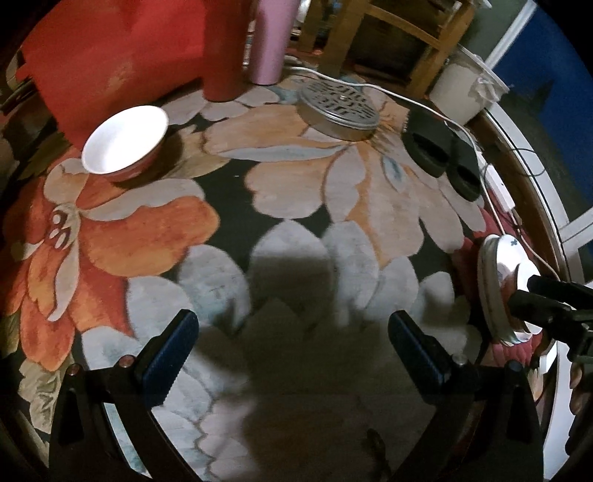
Comparing the surface at (274, 402) with the surface at (409, 277), the object at greater depth is the surface at (409, 277).
Between the surface at (362, 89) and the surface at (277, 347), the one that lies farther from the camera is the surface at (362, 89).
In the real scene, the surface at (277, 347) and the surface at (274, 402) are separated by 5 centimetres, point to point.
In this photo, of the surface at (295, 225) and the surface at (199, 360), the one closer to the camera is the surface at (199, 360).
The range from the camera to the surface at (353, 273) is 23 centimetres.
